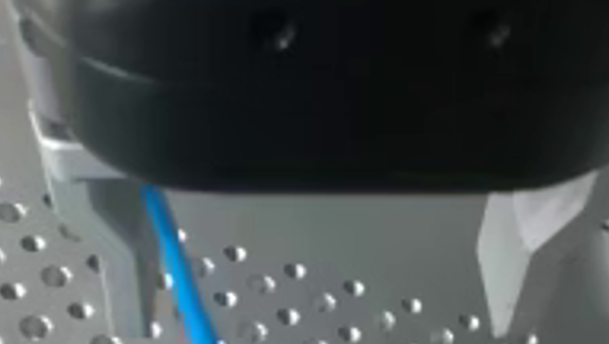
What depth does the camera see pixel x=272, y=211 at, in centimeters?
32.5 centimeters.

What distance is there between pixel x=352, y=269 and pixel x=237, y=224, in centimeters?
4.0 centimeters.

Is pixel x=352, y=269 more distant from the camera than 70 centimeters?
No.

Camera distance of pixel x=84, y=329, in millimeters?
266 millimeters.

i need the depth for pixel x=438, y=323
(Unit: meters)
0.310 meters.

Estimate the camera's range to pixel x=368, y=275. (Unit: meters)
0.317 meters.

